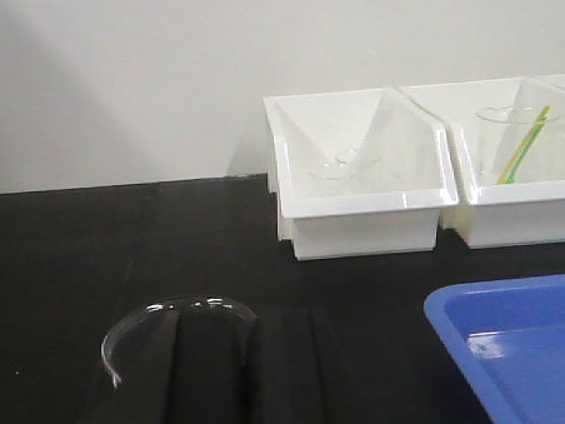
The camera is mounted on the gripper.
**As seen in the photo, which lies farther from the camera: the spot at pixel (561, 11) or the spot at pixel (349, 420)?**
spot at pixel (561, 11)

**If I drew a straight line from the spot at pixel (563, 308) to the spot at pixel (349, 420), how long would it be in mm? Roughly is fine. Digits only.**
416

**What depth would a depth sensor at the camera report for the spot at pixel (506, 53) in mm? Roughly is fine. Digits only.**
784

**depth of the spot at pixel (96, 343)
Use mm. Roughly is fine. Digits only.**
463

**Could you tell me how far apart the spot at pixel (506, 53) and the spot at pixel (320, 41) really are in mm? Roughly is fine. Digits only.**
231

